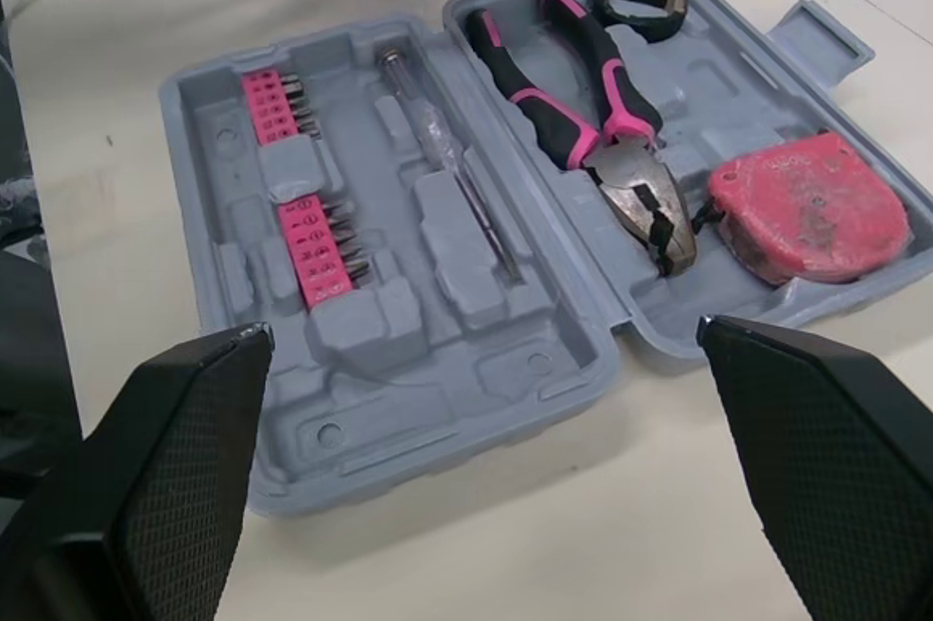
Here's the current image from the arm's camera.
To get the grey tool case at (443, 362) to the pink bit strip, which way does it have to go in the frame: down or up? up
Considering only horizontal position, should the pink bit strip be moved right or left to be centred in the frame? right
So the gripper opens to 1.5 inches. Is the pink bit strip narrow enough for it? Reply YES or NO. YES
